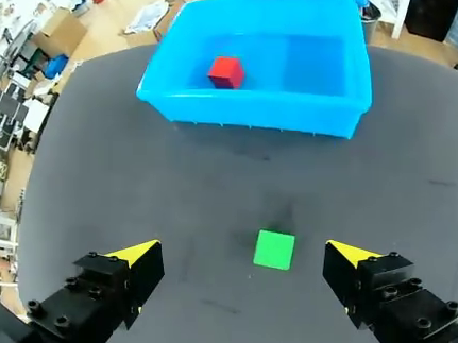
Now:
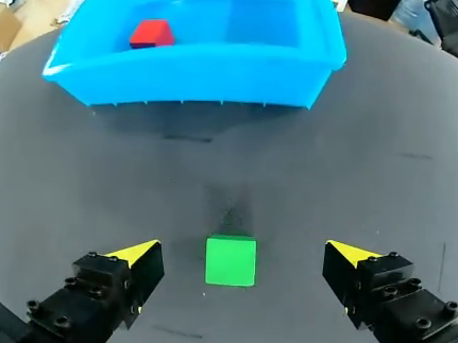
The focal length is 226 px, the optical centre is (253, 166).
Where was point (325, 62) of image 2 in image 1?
[356, 107]
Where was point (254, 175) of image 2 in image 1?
[301, 189]
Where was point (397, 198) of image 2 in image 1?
[418, 218]
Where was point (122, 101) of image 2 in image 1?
[202, 121]
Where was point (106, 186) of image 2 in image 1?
[184, 186]
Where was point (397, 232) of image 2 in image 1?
[414, 247]
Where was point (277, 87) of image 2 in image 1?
[323, 122]
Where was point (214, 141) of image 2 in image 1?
[273, 160]
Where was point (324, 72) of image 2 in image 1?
[356, 114]
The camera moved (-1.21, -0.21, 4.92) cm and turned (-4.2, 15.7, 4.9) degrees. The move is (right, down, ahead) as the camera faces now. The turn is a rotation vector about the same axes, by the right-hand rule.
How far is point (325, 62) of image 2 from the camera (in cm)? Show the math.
Same point in image 1: (356, 107)
Lens distortion: too large to triangulate
Estimated depth ≈ 11.1 cm
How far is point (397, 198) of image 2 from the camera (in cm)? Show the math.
Same point in image 1: (418, 218)
Lens distortion: too large to triangulate
Estimated depth ≈ 15.9 cm
